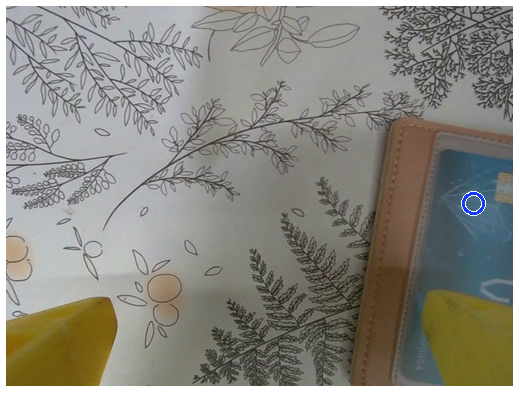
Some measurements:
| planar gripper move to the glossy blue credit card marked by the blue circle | right 7.6cm / up 2.0cm |
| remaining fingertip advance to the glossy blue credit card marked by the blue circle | 3.0cm |
